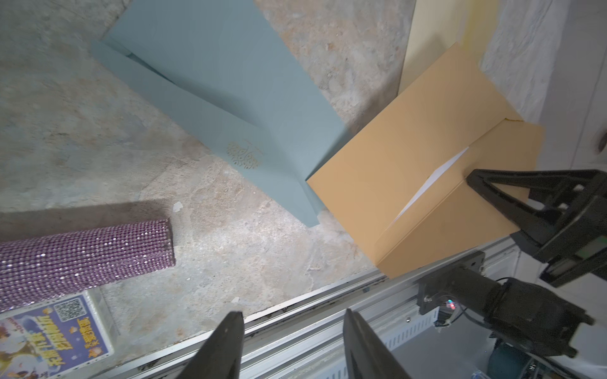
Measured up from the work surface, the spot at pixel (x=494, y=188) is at 0.101 metres.
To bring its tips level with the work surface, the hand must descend 0.127 metres.
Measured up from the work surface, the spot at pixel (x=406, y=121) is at 0.032 metres.
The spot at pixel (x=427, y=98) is 0.035 metres above the work surface.
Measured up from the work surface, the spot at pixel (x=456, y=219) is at 0.087 metres.
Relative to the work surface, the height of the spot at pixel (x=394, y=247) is 0.059 metres.
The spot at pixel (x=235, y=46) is 0.000 metres above the work surface.
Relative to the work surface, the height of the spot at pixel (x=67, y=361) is 0.017 metres.
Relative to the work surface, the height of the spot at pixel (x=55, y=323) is 0.019 metres.
